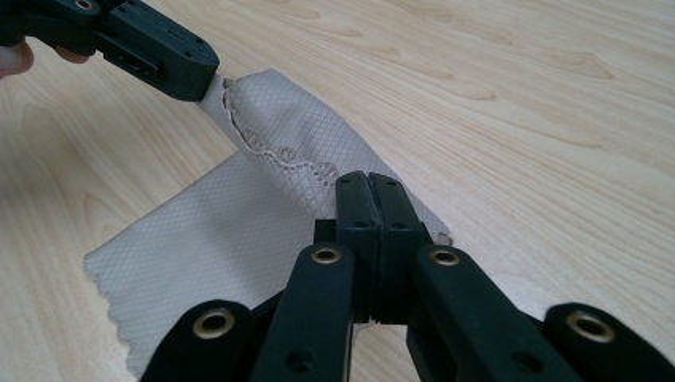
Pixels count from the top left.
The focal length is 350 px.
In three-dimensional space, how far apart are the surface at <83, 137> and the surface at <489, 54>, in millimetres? Best guess: 294 mm.
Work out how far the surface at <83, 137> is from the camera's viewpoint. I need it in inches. The depth is 9.5 in.
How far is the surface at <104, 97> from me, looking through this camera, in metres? It's about 0.265 m away.
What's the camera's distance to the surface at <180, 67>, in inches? Roughly 5.4 in.
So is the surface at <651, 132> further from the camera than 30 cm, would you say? No.
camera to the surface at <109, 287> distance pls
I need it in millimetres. Looks like 174 mm.
